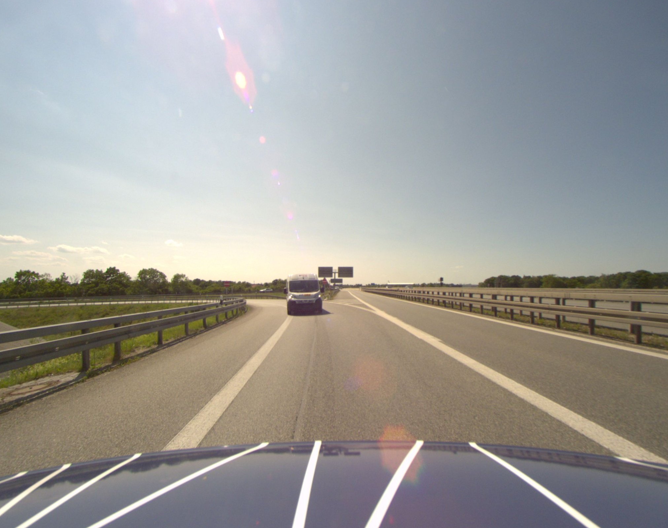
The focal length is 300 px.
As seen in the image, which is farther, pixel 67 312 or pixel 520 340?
pixel 67 312

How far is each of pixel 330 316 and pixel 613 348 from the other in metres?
11.7

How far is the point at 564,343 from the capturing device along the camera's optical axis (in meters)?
8.08

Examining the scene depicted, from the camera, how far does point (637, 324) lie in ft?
24.4

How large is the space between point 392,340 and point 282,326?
18.1 feet

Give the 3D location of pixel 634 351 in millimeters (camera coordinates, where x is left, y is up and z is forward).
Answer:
(-7303, -2140, 7586)

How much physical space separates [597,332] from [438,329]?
17.4ft

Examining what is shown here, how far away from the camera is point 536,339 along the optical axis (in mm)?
8744

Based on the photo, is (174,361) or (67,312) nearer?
(174,361)

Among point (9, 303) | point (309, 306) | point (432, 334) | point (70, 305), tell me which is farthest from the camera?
point (9, 303)

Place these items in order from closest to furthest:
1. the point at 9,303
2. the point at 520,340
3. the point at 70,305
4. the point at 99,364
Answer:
the point at 99,364, the point at 520,340, the point at 70,305, the point at 9,303

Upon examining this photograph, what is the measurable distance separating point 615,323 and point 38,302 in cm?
10480

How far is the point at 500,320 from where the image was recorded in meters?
13.9

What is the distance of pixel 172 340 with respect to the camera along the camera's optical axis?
9762mm

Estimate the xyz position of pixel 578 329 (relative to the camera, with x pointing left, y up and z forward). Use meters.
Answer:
(-8.77, -2.38, 11.15)

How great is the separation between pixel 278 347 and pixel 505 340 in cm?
653

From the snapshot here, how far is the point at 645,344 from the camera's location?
8.62m

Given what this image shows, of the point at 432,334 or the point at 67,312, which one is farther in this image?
the point at 67,312

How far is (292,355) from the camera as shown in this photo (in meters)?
7.22

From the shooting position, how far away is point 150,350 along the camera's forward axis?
831 cm

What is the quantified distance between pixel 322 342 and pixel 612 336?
30.2ft

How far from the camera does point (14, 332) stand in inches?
1358

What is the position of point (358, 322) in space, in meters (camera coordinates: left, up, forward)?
(-1.07, -2.62, 13.45)
